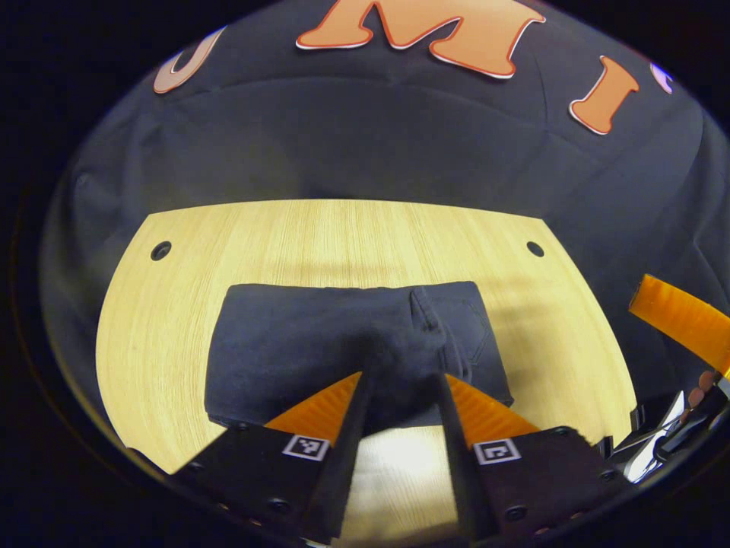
Input: What's the distance from my viewpoint to the spot at pixel (544,369) in centimeters?
Output: 27.9 cm.
Input: What's the distance from my viewpoint to the spot at pixel (456,213) in centimeters?
Output: 46.7 cm.
Input: What's the distance from my viewpoint to the spot at pixel (412,276) in centimeters?
Output: 34.8 cm.
Input: What's the distance from my viewpoint to the spot at pixel (308,323) in centimeters?
Output: 28.4 cm.
Input: What's the distance from my viewpoint to the spot at pixel (531,387) in centimeters?
Output: 25.9 cm.
Input: What's the distance from my viewpoint to the spot at pixel (217,383) in centimeters?
Output: 22.5 cm.
